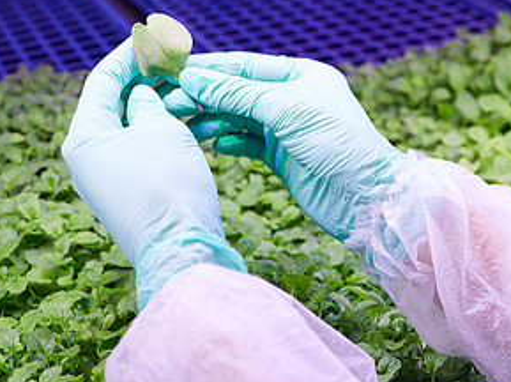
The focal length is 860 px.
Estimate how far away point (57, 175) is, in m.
0.72
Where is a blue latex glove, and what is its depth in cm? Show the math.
Pixel: (144, 177)
Edge pixels: (94, 71), (186, 266)
Apparent span = sqrt((186 - 94)^2 + (266 - 71)^2) = 216 px
True span ≈ 13.5 cm
Depth = focal length * true span / apparent span = 860 * 13.5 / 216 = 53.8 cm
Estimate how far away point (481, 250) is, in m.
0.56
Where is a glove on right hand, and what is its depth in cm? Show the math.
Pixel: (290, 128)
Edge pixels: (188, 62), (375, 184)
Apparent span = sqrt((375 - 188)^2 + (184 - 62)^2) = 223 px
True span ≈ 15.7 cm
Depth = focal length * true span / apparent span = 860 * 15.7 / 223 = 60.5 cm
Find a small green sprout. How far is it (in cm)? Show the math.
Pixel: (161, 46)
Edge pixels: (154, 13), (168, 75)
Apparent span = sqrt((168 - 154)^2 + (75 - 13)^2) = 64 px
True span ≈ 4.5 cm
Depth = focal length * true span / apparent span = 860 * 4.5 / 64 = 60.5 cm
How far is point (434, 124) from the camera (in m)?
0.85
